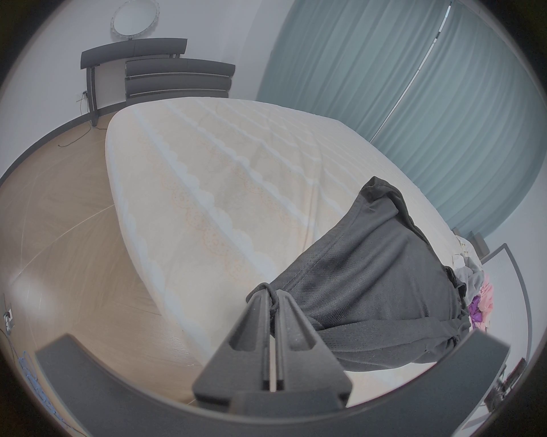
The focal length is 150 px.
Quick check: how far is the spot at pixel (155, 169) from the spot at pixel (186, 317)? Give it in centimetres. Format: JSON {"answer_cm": 15.7}
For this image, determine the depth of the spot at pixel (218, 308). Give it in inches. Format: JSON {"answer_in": 3.6}
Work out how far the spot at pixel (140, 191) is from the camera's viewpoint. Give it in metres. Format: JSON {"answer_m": 0.119}
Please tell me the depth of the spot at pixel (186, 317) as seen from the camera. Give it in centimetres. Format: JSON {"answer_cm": 8.4}
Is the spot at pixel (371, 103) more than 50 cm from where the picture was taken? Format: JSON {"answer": true}
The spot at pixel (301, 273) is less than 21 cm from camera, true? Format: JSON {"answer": true}
